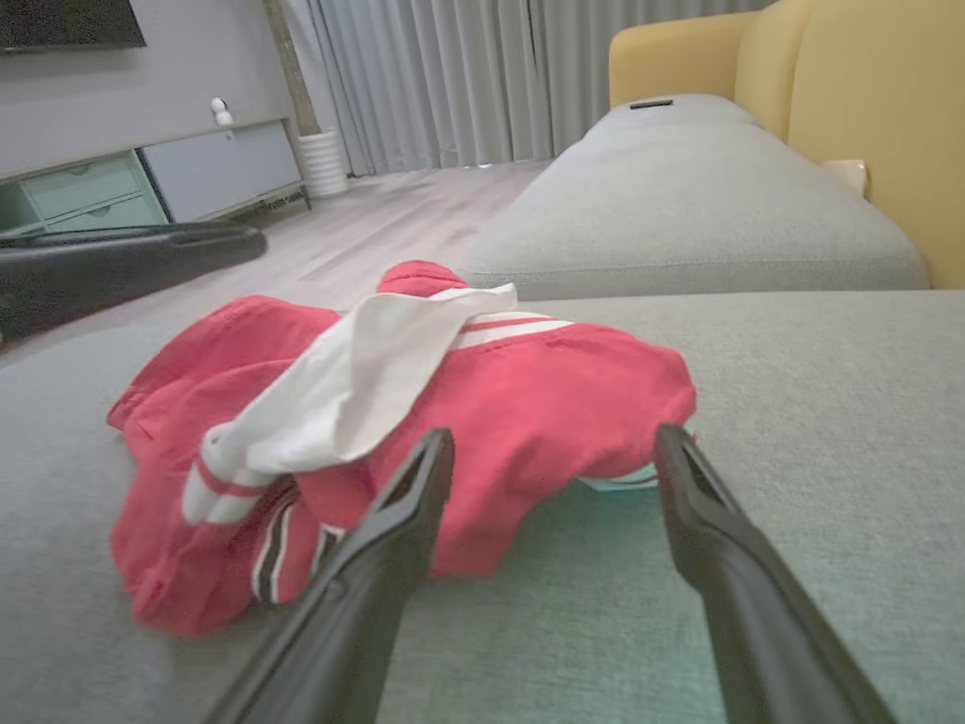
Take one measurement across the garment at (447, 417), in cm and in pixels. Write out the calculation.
Real size ≈ 22.4 cm
Edge pixels: (132, 484), (686, 368)
Size in pixels = √((686 − 132)² + (484 − 368)²) = 566 px
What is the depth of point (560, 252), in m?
0.59
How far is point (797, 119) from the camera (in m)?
1.22
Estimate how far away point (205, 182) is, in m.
2.21
